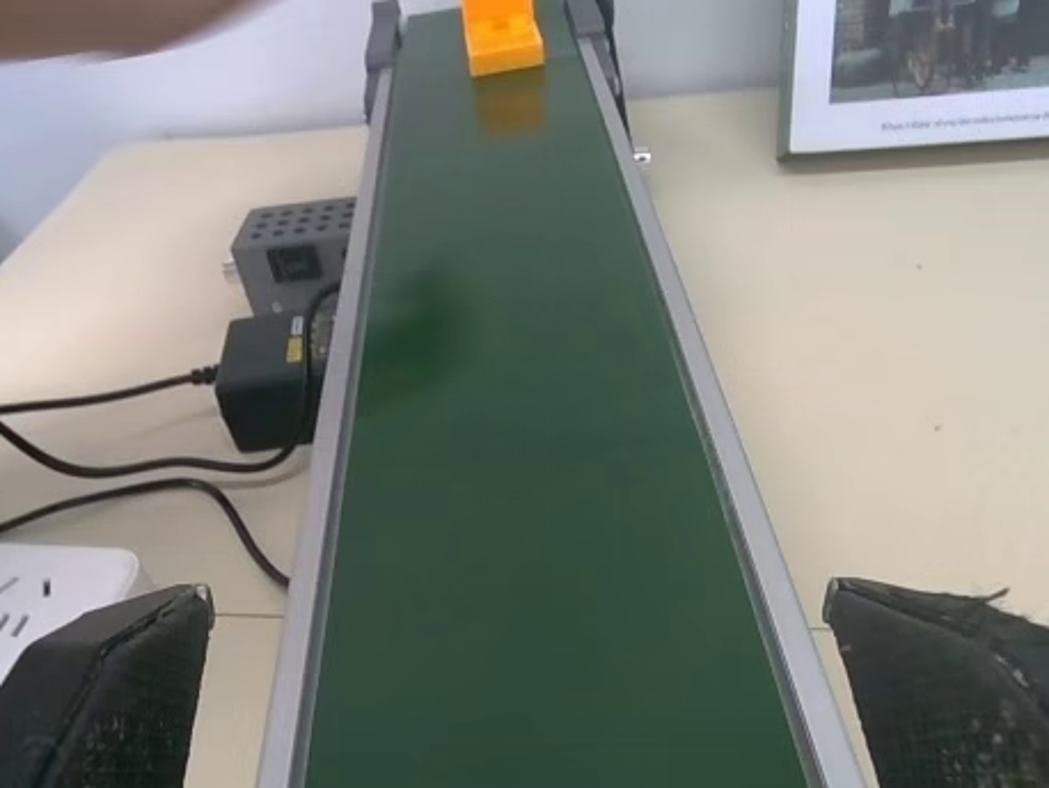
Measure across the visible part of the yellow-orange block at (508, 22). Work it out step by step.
Physical size ~ 3.2 cm
Endpoints: (466, 28), (534, 19)
Size in pixels = sqrt((534 - 466)**2 + (28 - 19)**2) = 69 px
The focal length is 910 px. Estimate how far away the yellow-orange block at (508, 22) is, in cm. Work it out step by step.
Distance = focal length * physical size / size in pixels = 910 * 3.2 / 69 = 42.2 cm
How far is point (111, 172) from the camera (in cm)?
60.8
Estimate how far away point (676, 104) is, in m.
0.528
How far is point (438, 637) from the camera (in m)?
0.172
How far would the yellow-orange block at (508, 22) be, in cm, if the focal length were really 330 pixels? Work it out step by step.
Distance = focal length * physical size / size in pixels = 330 * 3.2 / 69 = 15.3 cm
